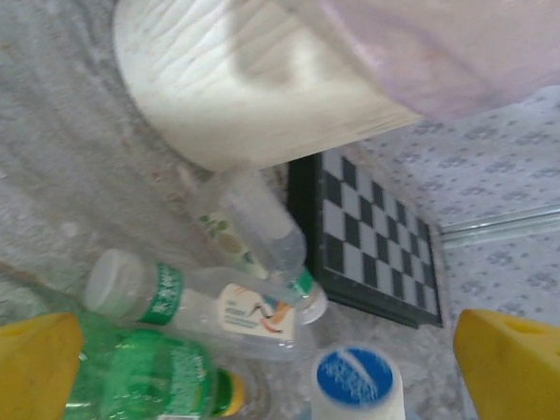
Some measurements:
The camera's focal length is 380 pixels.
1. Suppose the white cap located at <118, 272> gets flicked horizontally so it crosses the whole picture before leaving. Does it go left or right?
right
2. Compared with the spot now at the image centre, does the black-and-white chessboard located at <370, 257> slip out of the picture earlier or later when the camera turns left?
earlier
